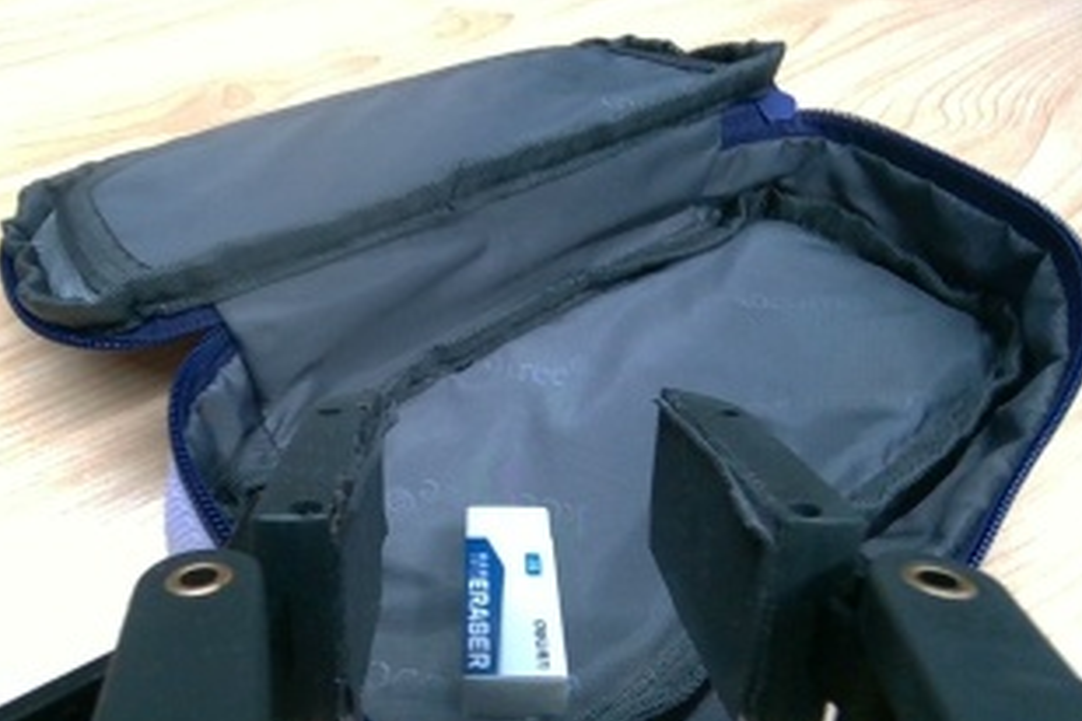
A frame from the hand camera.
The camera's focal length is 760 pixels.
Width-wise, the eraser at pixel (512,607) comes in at 1.7cm.
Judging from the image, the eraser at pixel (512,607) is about 3.9cm long.
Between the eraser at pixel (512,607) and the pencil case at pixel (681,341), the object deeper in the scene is the pencil case.
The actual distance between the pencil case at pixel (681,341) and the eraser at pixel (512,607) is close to 10.1cm.
